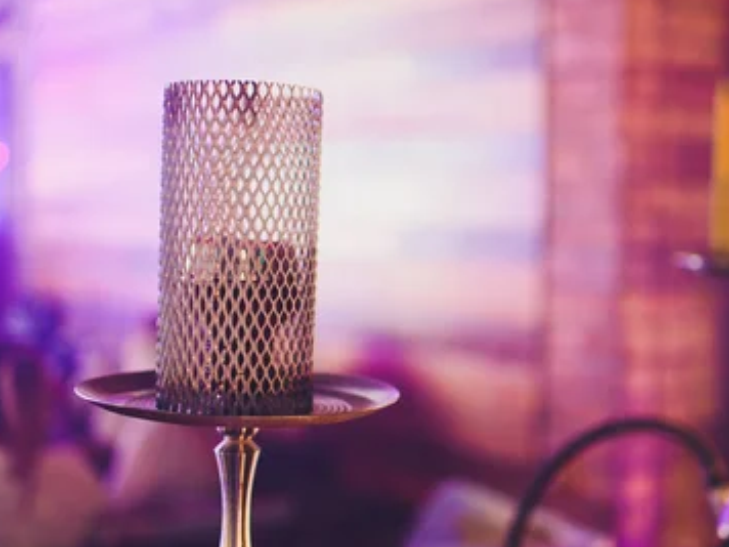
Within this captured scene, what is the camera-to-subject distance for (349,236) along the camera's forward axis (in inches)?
120

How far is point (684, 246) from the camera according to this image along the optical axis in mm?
2375

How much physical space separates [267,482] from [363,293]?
0.57 m

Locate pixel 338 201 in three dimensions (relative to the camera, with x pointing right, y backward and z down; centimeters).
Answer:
(-7, -308, -20)

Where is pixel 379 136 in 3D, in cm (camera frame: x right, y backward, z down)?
(4, -295, -36)

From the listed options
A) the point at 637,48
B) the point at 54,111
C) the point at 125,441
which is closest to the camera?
the point at 637,48

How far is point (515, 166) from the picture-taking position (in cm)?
253

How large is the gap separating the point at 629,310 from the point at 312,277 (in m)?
1.42

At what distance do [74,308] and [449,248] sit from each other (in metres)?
2.16

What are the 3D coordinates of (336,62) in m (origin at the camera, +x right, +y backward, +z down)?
(-0.07, -3.06, -0.57)

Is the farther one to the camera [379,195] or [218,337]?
[379,195]

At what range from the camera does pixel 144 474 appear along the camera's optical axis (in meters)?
2.63

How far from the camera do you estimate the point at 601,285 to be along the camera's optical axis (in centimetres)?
234

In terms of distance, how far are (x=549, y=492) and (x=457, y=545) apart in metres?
0.24

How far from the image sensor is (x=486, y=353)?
264cm

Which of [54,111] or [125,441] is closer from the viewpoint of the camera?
[125,441]

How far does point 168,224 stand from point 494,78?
1.69 meters

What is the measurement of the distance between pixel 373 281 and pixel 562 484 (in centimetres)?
81

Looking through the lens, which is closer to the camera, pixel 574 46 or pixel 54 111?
pixel 574 46

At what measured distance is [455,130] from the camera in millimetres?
2714

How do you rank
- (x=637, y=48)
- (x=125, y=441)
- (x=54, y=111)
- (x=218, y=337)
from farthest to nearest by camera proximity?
(x=54, y=111), (x=125, y=441), (x=637, y=48), (x=218, y=337)

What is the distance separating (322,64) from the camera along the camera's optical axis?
3.10m

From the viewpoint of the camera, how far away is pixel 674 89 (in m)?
2.32
